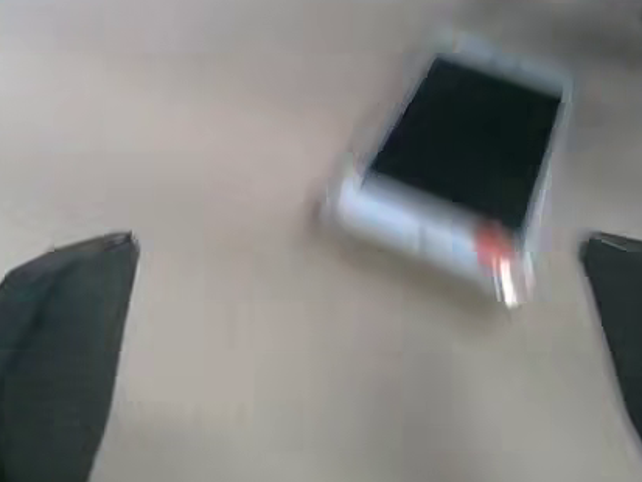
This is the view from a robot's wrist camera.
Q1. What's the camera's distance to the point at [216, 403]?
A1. 0.123 meters

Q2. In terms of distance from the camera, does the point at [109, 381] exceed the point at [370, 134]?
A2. nope

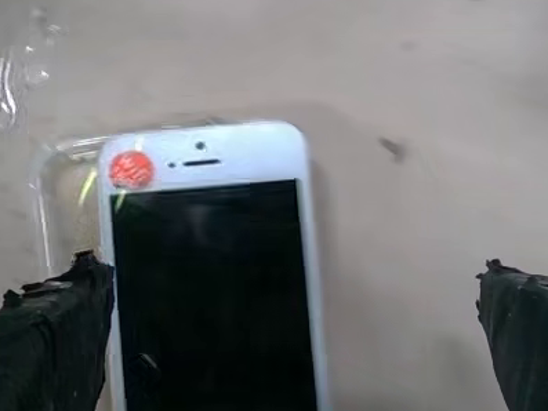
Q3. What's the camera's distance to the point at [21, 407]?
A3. 0.060 meters

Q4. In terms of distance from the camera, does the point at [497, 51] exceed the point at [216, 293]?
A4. yep

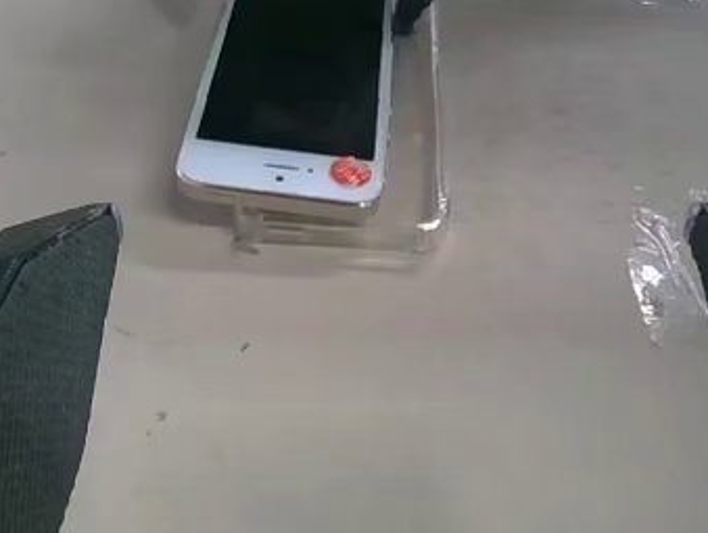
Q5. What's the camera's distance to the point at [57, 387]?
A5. 0.080 meters

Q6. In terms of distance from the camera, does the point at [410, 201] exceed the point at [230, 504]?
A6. yep

